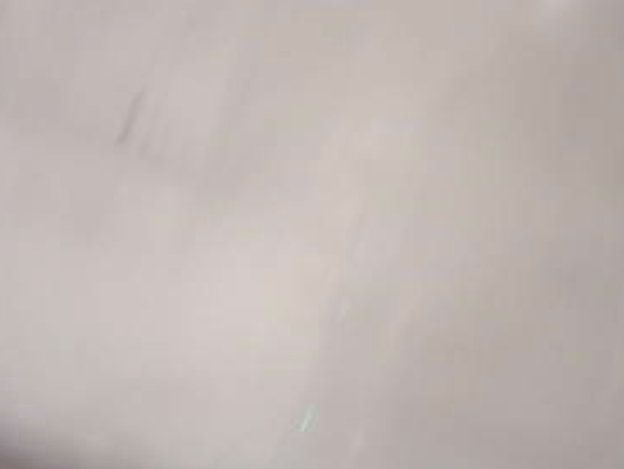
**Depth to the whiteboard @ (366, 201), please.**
around 14.5in

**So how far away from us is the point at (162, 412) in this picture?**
around 15.3in

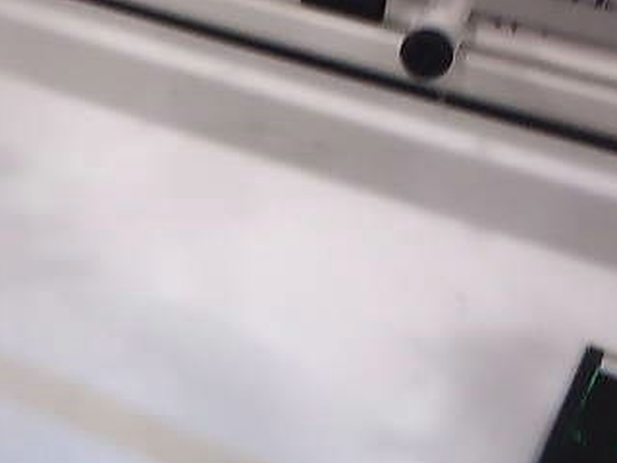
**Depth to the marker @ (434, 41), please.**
around 10.1in

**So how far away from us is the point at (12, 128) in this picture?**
around 33.9in

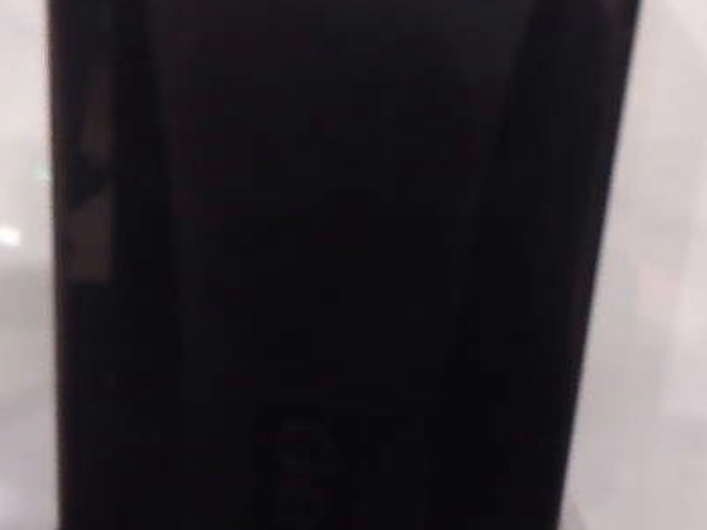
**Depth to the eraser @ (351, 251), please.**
around 3.0in

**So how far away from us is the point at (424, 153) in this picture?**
around 2.9in

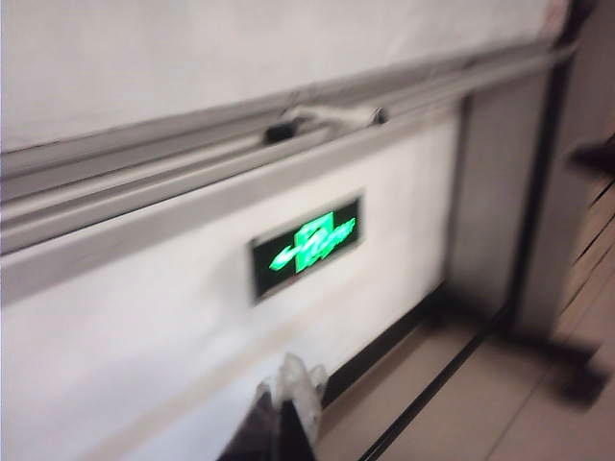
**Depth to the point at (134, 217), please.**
around 28.4in

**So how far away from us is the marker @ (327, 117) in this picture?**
around 18.3in

